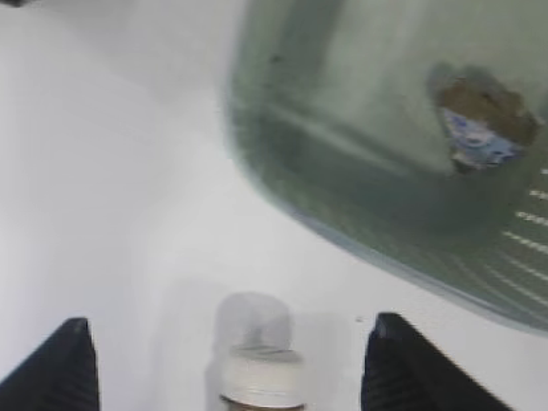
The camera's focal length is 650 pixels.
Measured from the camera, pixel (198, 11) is 0.269 m away.
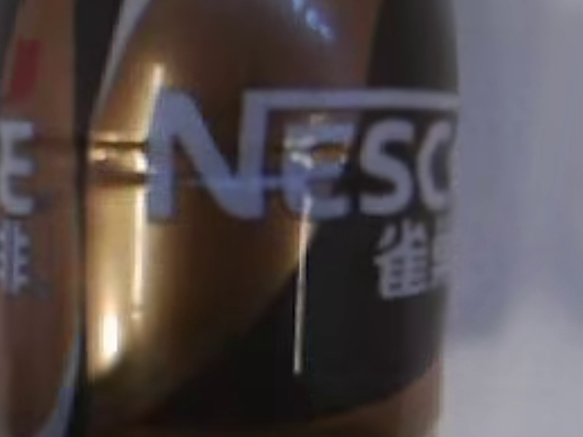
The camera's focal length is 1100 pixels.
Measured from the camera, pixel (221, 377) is 0.109 m away.
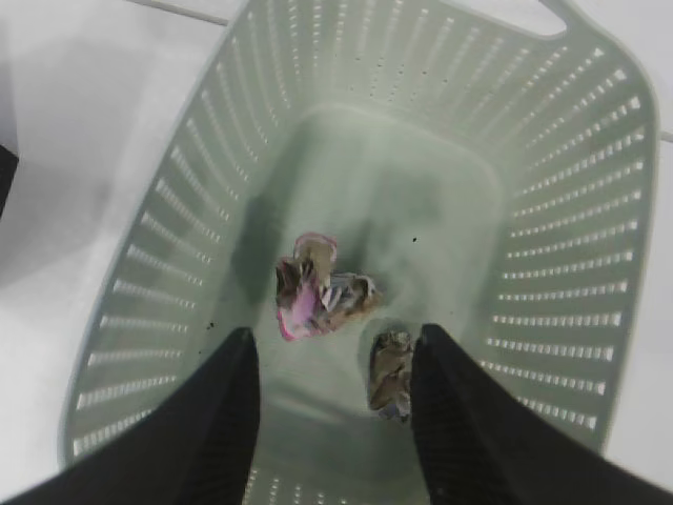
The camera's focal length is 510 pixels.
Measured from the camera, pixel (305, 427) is 0.231 m away.
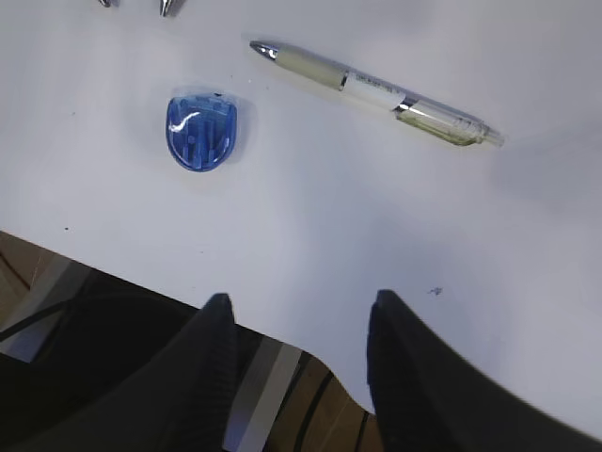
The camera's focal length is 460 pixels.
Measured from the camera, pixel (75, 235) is 0.289 m away.
